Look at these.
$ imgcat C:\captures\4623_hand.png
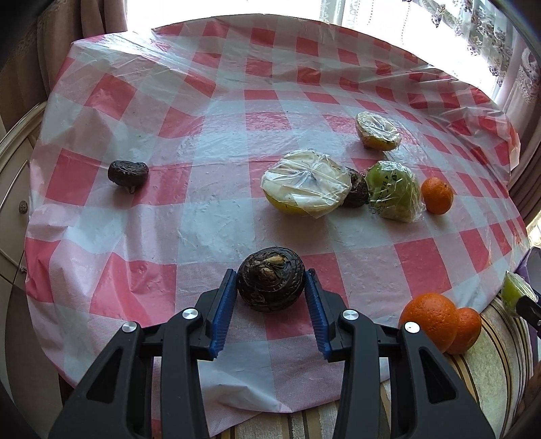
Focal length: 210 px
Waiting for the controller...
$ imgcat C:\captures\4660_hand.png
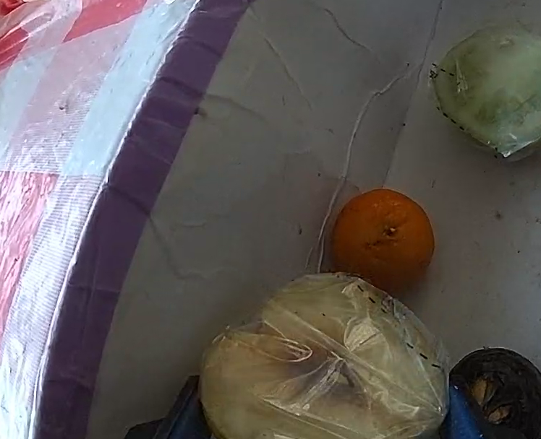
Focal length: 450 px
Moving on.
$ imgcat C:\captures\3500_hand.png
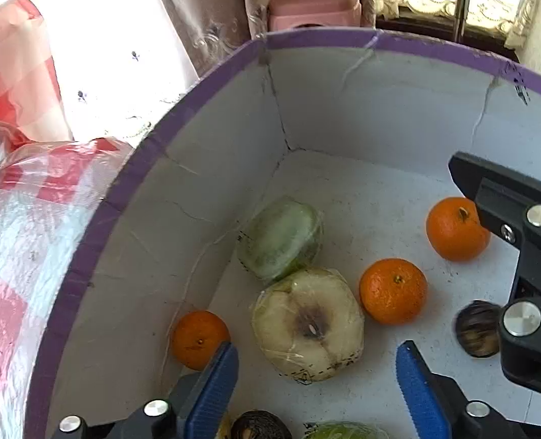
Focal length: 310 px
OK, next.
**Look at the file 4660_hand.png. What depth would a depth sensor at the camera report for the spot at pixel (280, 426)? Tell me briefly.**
It's about 9.6 centimeters away.

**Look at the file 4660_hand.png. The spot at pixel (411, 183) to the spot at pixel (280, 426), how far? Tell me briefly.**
I'd say 12.1 centimeters.

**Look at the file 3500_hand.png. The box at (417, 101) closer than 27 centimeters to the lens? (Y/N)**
Y.

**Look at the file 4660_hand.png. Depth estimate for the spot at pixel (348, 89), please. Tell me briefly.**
About 16.2 centimeters.

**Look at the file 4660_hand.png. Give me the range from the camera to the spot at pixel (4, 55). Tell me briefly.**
20.8 centimeters, roughly.

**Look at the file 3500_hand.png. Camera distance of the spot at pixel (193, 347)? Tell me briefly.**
Maybe 17.1 centimeters.

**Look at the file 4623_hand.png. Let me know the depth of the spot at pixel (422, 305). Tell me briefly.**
Its depth is about 9.3 centimeters.

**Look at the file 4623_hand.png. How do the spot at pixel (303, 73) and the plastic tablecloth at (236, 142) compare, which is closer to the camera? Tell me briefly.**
The plastic tablecloth at (236, 142), by the look of it.

